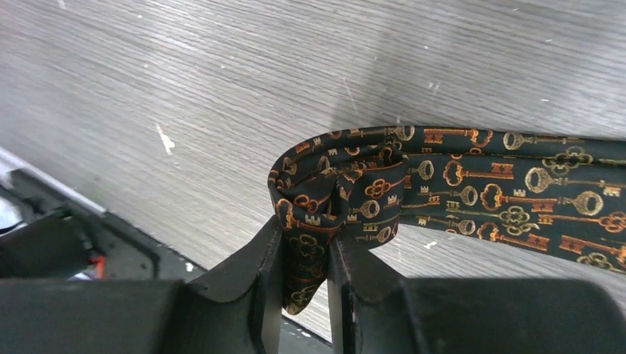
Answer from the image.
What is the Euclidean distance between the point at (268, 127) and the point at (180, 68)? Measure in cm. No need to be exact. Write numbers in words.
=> Seven centimetres.
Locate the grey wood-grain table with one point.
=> (217, 64)
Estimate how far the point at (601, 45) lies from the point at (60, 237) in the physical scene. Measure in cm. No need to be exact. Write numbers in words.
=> Thirty-nine centimetres.
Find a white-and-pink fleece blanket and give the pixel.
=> Not visible.
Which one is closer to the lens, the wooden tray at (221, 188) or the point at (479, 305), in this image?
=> Not found.
